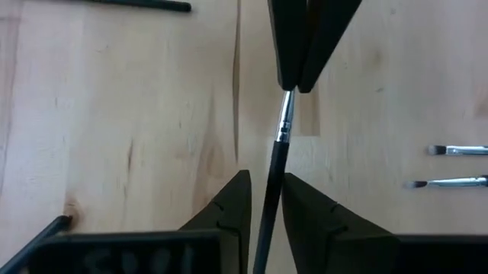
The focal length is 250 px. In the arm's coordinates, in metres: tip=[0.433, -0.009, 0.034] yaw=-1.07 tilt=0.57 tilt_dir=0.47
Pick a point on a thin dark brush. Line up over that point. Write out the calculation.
Thin dark brush: at (273, 167)
Spot straight below the gripper: (265, 184)
Gap right in the picture ≈ 0.000 m
Gap up in the picture ≈ 0.004 m
Picture right, in the arm's axes = (cos(yaw), sin(yaw)) = (cos(-1.07), sin(-1.07)) = (0.480, -0.877)
Picture up, in the arm's axes = (-sin(yaw), cos(yaw)) = (0.877, 0.480)
Move = gap right × picture right + gap up × picture up = 0.000 × (0.480, -0.877) + 0.004 × (0.877, 0.480) = (0.004, 0.002) m
Goal = tip + move = (0.433, -0.009) + (0.004, 0.002) = (0.437, -0.007) m
Length of the move = √(0.004² + 0.002²) = 0.004 m
Lined up to begin with (within 0.02 m)? 0.004 < 0.02, so yes
